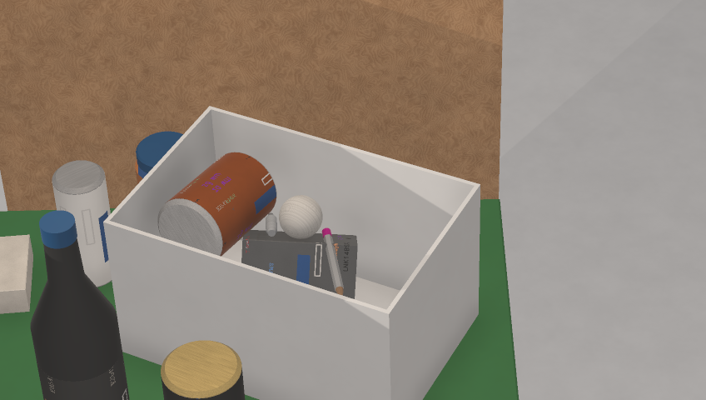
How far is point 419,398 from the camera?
1855mm

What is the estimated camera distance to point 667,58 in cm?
372.2

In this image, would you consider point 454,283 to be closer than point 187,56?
Yes

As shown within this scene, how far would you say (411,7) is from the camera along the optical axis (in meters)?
2.12

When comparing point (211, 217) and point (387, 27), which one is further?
point (387, 27)

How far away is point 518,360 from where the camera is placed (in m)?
3.10

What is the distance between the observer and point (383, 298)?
1.97 meters

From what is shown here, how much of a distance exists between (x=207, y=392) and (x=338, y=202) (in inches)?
11.76

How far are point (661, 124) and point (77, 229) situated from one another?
1.83 meters

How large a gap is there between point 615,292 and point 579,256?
105mm

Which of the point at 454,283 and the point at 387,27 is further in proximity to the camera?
the point at 387,27

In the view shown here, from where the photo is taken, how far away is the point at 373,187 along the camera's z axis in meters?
1.91

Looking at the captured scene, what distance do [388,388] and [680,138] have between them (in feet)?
6.13

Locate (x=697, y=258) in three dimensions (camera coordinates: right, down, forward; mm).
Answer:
(584, 100, 3275)

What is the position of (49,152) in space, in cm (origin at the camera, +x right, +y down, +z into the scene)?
(-35.3, -5.5, 224.7)

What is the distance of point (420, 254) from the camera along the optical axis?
193.7cm

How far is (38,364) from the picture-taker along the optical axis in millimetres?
1701
